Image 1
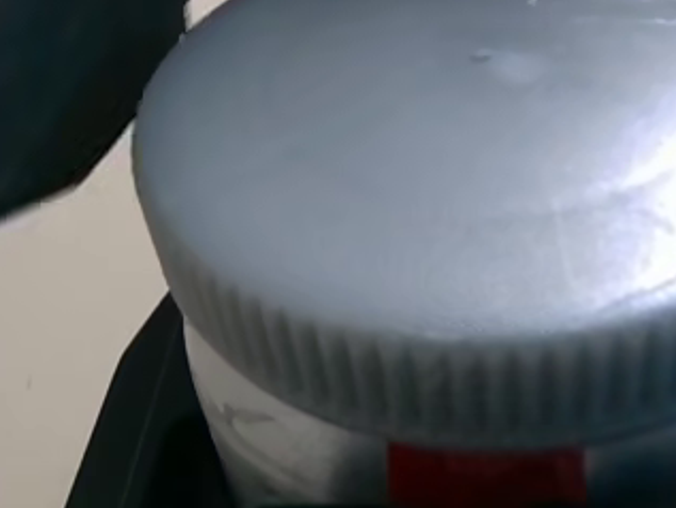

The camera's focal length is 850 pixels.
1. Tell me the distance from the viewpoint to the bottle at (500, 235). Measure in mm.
59
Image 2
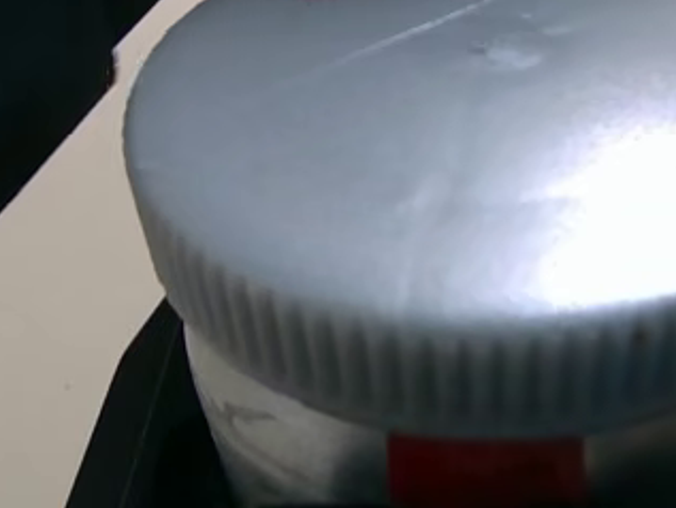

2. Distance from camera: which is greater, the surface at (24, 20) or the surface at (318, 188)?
surface at (24, 20)
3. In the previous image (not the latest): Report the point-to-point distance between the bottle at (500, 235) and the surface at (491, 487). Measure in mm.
19
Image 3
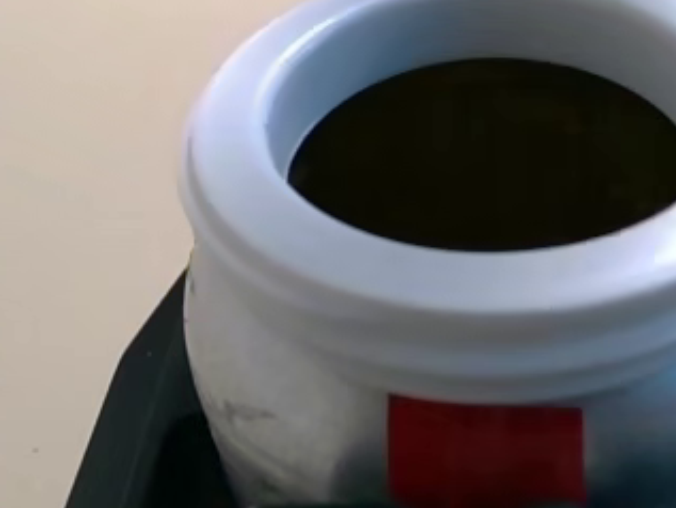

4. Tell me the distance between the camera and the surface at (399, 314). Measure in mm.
60
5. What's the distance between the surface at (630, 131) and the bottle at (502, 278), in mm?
38
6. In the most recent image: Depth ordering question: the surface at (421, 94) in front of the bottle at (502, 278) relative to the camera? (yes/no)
no
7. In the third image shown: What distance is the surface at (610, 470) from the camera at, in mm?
66
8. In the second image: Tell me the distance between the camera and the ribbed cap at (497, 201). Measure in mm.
61
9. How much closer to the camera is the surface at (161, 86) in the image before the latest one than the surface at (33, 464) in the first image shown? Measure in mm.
170
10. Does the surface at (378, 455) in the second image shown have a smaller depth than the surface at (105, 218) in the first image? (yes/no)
yes
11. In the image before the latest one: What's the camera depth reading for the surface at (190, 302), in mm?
65
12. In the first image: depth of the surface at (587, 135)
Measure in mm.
64
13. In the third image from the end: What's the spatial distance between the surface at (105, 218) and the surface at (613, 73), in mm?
277
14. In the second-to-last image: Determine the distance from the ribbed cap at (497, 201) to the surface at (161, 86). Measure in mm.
32
